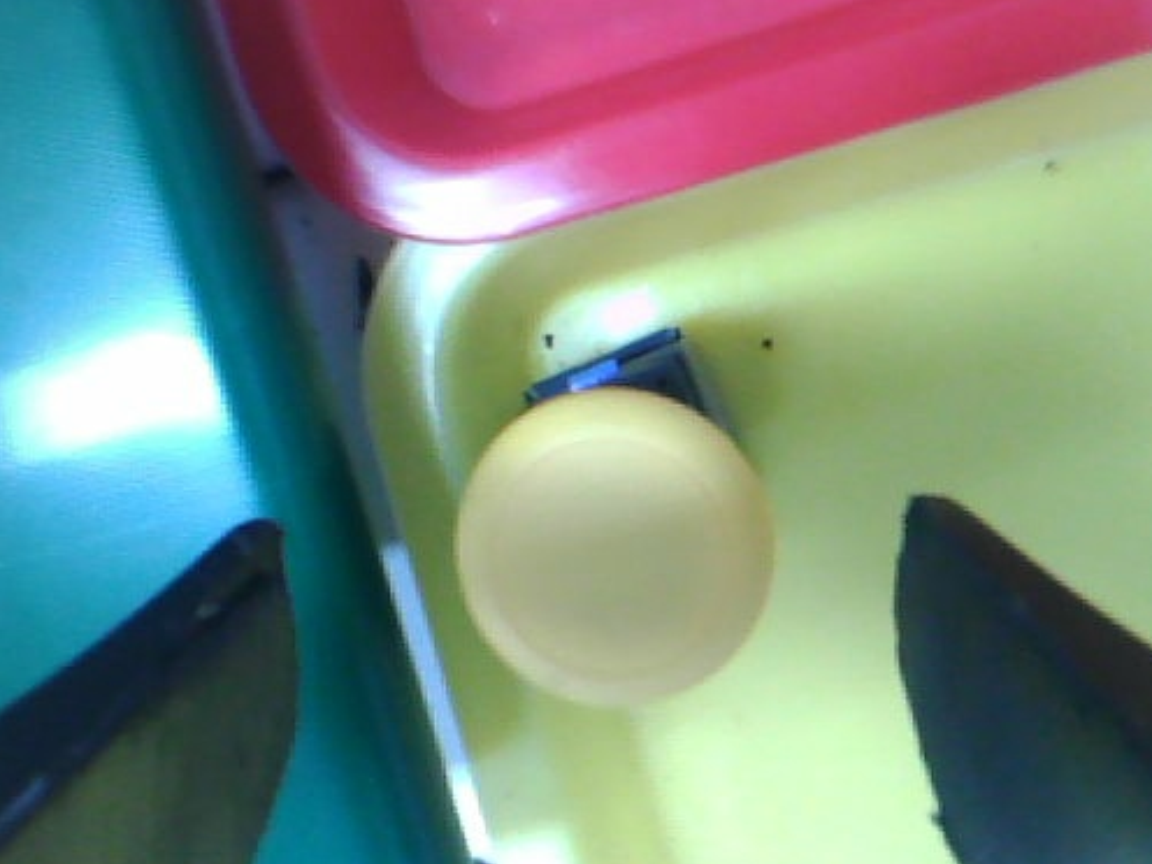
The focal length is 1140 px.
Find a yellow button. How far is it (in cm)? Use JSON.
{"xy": [616, 523], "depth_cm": 13.6}
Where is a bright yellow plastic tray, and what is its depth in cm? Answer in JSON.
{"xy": [1044, 303], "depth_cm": 20.3}
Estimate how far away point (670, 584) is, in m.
0.14
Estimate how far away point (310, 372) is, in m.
0.16
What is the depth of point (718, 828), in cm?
21.5
